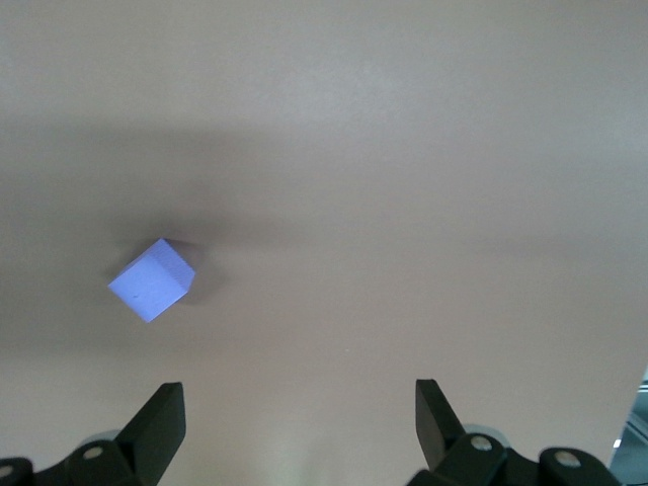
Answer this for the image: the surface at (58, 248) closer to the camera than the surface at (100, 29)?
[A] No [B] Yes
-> A
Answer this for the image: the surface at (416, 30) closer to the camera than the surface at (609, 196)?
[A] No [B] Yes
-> B
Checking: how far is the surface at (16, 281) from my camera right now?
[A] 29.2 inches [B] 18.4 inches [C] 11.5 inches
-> B
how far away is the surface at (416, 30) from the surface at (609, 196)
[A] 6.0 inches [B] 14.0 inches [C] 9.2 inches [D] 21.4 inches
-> B
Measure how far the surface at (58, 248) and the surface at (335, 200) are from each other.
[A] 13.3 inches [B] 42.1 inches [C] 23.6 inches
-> A
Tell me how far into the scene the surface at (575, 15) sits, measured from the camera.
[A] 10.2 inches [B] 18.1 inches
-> B
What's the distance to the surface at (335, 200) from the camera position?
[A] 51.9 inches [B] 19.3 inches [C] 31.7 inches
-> B
